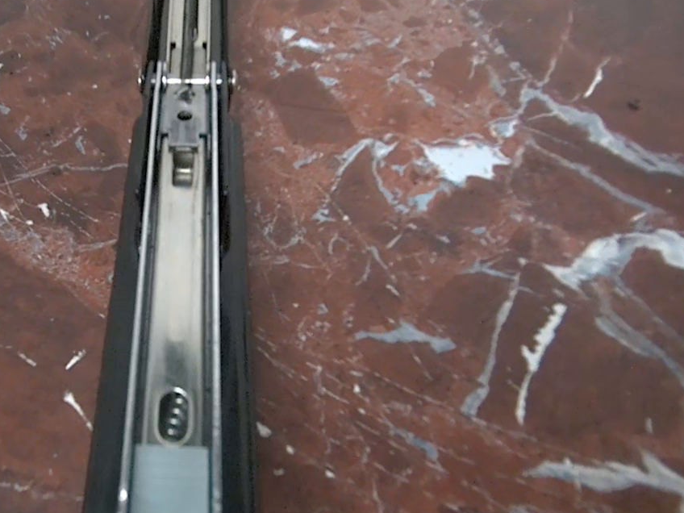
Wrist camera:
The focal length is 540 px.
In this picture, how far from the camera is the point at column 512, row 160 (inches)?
Roughly 7.0 inches.
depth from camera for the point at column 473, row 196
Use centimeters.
16.8 centimeters or so.
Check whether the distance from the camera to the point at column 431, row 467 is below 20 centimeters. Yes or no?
yes
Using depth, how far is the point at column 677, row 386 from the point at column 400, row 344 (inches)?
Estimated: 2.3 inches.
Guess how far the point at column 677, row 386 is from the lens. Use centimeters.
Close to 15.0 centimeters.
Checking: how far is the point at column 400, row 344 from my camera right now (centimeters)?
Its depth is about 14.1 centimeters.
